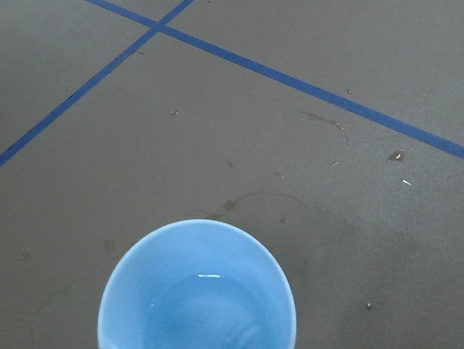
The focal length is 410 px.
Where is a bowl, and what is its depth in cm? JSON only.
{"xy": [198, 283], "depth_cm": 21.6}
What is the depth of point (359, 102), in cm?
31.3
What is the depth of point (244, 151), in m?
0.299
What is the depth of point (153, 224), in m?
0.274
